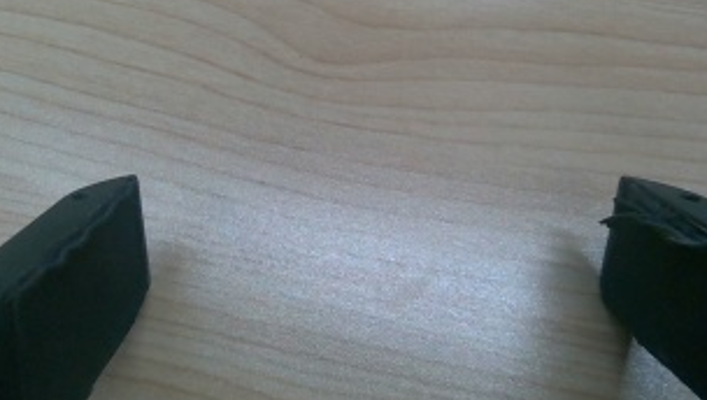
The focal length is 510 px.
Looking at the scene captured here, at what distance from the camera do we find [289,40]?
4.96 inches

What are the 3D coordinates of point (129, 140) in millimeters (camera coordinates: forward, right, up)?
(113, -52, 14)

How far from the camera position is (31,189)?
0.11m

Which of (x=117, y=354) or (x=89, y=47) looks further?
(x=89, y=47)

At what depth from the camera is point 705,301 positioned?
70 mm

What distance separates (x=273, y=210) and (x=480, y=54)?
6.5cm

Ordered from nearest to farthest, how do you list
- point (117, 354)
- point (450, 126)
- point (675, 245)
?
point (675, 245) → point (117, 354) → point (450, 126)

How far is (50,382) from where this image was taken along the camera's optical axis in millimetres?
62

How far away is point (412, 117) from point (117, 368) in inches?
3.19

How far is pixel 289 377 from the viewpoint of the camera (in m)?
0.10

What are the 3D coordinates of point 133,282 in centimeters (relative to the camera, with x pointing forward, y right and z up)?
(8.4, -3.7, -1.4)

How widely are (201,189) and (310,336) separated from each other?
0.04 meters

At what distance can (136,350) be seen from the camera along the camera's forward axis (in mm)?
96

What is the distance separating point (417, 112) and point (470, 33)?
0.03 meters

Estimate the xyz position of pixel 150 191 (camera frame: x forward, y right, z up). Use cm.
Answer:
(10.9, -4.5, 0.2)

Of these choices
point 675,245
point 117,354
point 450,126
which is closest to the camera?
point 675,245

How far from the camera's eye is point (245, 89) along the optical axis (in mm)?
120

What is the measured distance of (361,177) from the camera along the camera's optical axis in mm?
112

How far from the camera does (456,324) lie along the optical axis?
101 millimetres

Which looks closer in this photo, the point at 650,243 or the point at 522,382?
the point at 650,243

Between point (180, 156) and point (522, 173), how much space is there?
0.251 feet

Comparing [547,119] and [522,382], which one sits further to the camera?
[547,119]
